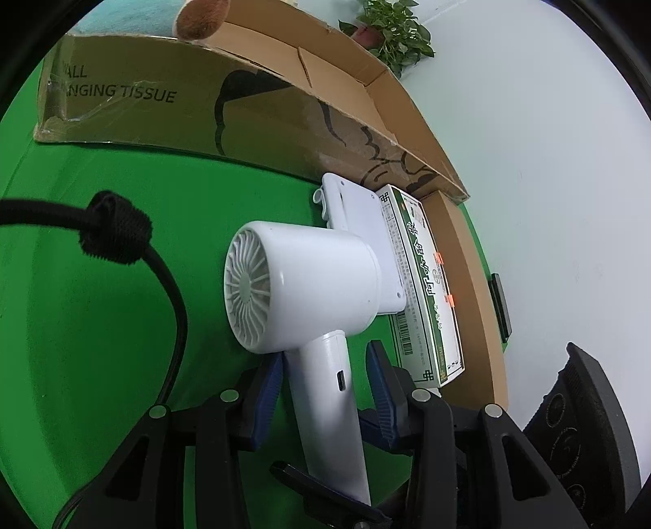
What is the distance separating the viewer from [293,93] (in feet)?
0.35

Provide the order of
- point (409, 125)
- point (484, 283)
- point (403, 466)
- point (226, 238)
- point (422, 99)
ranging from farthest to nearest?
point (422, 99), point (409, 125), point (484, 283), point (403, 466), point (226, 238)

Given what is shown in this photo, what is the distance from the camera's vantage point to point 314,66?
0.30 meters

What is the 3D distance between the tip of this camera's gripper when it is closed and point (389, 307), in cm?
6.1

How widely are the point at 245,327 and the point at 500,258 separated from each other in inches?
27.92

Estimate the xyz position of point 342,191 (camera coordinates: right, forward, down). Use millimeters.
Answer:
(13, 175, -66)

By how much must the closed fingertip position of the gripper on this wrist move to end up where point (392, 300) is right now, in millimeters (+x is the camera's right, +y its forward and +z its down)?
(48, 40, -21)

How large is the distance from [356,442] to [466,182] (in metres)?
0.78

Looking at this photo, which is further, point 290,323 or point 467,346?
point 467,346

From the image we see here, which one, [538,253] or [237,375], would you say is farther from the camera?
[538,253]

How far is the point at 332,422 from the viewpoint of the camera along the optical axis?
3.71 inches

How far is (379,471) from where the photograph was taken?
0.14 metres

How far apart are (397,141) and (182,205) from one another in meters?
0.37

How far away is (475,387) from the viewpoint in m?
0.18

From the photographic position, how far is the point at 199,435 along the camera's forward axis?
5.4 cm

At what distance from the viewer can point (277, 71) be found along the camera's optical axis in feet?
0.73

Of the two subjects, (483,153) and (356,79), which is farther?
(483,153)

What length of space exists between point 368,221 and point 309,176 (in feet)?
0.19

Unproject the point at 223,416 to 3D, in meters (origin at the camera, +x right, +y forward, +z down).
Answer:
(-0.031, 0.063, 0.041)

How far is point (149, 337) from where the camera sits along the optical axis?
9.3 cm

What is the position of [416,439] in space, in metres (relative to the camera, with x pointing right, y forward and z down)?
(0.028, 0.061, 0.048)

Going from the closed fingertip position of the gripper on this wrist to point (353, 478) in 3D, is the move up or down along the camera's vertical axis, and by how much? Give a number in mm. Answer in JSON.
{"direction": "down", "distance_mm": 57}

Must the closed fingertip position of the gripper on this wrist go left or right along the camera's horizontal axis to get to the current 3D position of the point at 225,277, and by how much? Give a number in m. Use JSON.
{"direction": "left", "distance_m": 0.047}

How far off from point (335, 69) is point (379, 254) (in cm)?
41.6

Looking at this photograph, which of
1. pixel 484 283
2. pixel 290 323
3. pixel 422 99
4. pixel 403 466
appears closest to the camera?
pixel 290 323

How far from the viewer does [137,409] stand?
77 millimetres

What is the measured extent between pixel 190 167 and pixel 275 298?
112 millimetres
